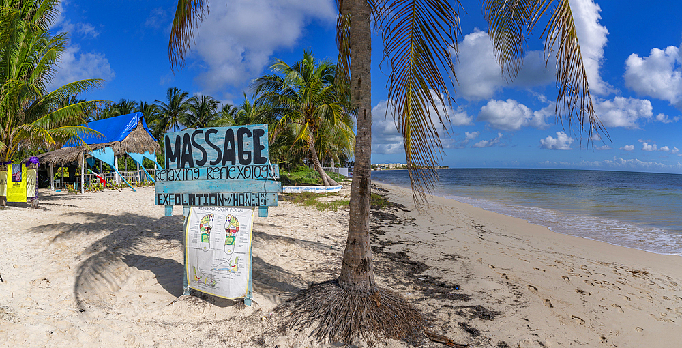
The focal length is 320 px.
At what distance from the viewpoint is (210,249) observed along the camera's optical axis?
3.76 metres

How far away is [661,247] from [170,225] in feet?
39.3

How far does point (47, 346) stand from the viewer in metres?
2.63

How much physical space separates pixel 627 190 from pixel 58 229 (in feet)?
136

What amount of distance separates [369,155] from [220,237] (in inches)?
78.7

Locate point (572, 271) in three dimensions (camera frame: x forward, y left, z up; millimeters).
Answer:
(5363, -3938, -1664)

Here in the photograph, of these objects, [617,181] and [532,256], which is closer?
[532,256]

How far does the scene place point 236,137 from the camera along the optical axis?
374 centimetres

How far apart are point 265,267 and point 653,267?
7.20m

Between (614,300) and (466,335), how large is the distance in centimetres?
252

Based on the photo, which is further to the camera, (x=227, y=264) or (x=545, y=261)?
(x=545, y=261)

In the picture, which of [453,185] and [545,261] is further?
[453,185]

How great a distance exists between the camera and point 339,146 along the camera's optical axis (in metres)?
21.1

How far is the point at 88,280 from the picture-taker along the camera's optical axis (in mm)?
4129

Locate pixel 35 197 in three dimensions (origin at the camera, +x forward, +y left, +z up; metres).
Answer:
(9.28, 9.00, -0.69)

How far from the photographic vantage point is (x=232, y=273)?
143 inches

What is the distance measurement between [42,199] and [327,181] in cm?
1223

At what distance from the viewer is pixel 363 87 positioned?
349 cm

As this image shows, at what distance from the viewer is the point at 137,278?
441cm

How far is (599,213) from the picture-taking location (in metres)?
13.3

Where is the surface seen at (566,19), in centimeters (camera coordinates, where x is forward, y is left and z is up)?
(230, -164, 113)

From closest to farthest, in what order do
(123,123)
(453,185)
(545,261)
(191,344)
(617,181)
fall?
(191,344)
(545,261)
(123,123)
(453,185)
(617,181)

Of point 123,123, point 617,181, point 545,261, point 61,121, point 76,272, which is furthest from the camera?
point 617,181
